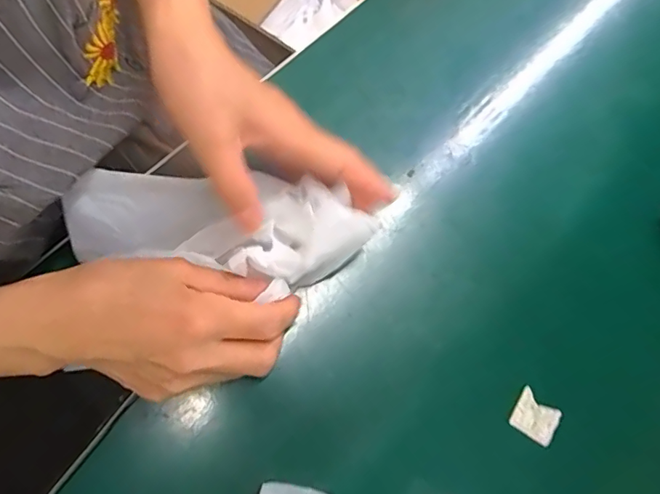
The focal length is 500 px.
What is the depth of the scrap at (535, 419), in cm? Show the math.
Opposite edges: (515, 403), (555, 430)
Actual span ~ 3.3 cm
Apparent span = sqrt((555 - 515)**2 + (430 - 403)**2) = 48 px
Depth = focal length * actual span / apparent span = 500 * 3.3 / 48 = 34.4 cm
